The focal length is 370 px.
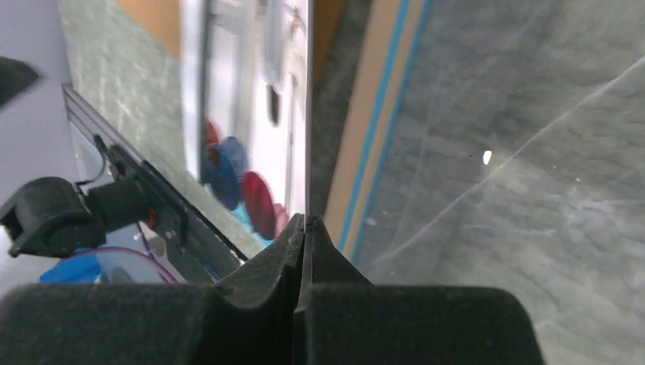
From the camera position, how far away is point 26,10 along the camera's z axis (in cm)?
53.6

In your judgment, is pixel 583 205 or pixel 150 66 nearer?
pixel 583 205

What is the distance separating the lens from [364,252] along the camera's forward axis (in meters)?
0.266

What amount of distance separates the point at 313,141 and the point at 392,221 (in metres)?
0.080

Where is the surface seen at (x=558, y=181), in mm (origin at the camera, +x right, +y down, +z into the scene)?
(108, -1, 168)

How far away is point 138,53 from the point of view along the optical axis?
1.349ft

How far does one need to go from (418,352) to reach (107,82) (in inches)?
22.86

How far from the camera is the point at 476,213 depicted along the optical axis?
0.657ft

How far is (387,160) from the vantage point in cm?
22.9

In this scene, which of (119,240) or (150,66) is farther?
(119,240)

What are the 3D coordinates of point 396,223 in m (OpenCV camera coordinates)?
(0.047, 0.027, 0.239)

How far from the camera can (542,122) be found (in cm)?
16.5

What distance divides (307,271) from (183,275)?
0.471 m

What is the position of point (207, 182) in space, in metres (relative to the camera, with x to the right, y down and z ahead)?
(-0.118, -0.001, 0.379)

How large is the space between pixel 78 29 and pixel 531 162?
1.982ft

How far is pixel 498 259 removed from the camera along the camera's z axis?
0.654 ft

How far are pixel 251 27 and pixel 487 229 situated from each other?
0.686 ft

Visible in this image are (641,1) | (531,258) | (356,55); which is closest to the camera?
(641,1)

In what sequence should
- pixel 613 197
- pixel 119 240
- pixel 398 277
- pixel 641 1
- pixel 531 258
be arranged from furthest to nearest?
pixel 119 240
pixel 398 277
pixel 531 258
pixel 613 197
pixel 641 1

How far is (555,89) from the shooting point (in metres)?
0.158

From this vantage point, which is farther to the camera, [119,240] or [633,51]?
[119,240]

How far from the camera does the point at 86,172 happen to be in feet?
2.261

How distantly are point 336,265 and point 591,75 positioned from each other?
0.136 metres
